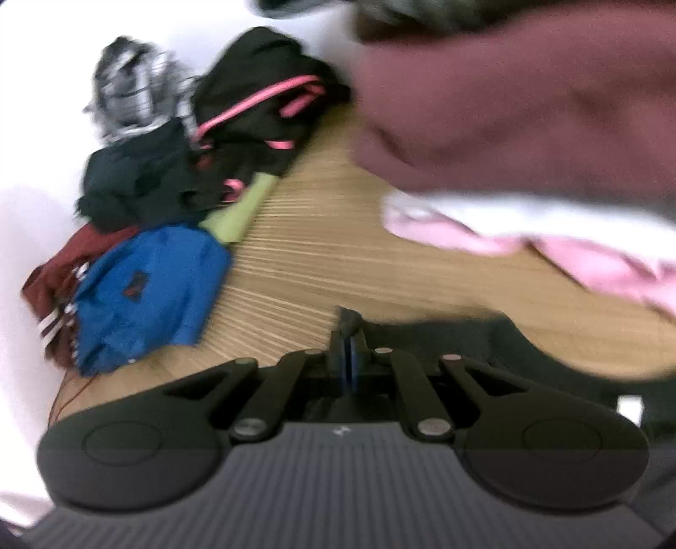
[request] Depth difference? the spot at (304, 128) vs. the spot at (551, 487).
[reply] ~32.7 centimeters
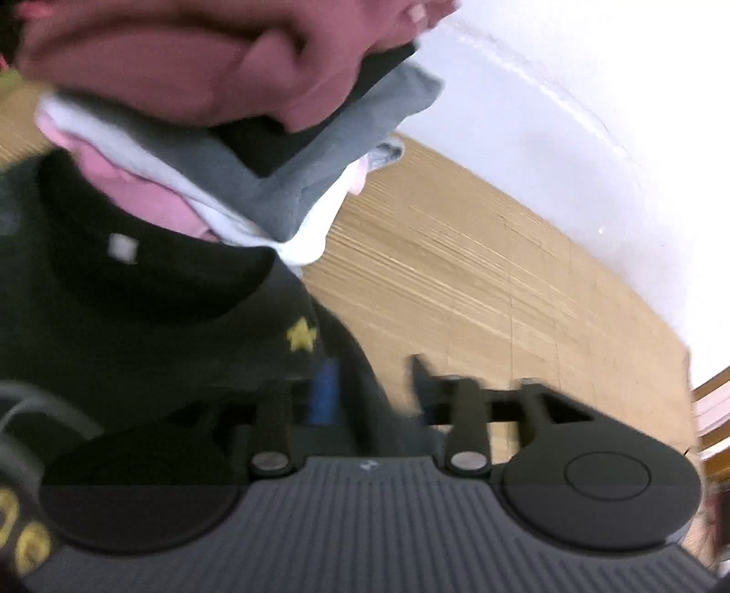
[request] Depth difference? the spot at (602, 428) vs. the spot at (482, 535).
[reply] ~2.1 centimeters
